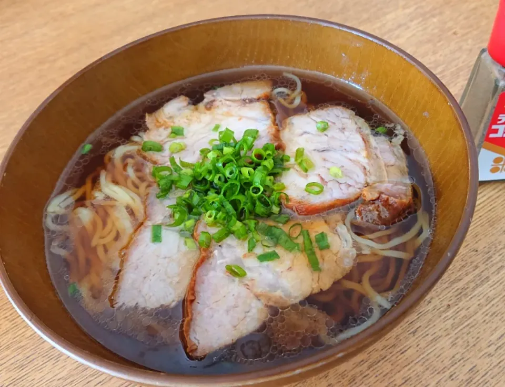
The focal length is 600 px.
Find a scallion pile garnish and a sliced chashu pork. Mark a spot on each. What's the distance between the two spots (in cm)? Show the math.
Scallion pile garnish: at (225, 185), depth ≈ 25.5 cm
Sliced chashu pork: at (256, 290), depth ≈ 24.0 cm
Difference across the image ≈ 4.4 cm
Depth difference = 25.5 - 24.0 = 1.5 cm
Straight-line distance = √(difference across the image² + depth difference²) = √(4.4² + 1.5²) = 4.6 cm
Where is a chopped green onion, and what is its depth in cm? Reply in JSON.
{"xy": [310, 251], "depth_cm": 24.4}
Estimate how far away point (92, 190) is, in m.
0.280
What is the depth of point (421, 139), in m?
0.273
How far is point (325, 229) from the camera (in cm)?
25.3
